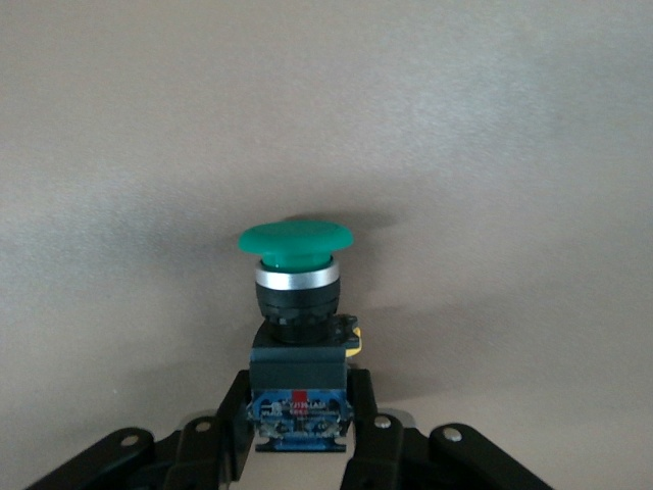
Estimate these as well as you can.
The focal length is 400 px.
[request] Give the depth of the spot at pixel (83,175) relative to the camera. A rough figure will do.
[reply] I'd say 16 centimeters.
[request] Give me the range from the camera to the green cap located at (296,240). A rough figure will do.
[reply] It's 13 centimeters away.
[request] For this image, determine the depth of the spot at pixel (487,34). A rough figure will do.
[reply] 14 centimeters from the camera.
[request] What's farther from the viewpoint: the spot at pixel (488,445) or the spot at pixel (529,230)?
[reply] The spot at pixel (529,230) is the farther one.
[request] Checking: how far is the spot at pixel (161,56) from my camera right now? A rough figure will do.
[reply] About 15 centimeters.
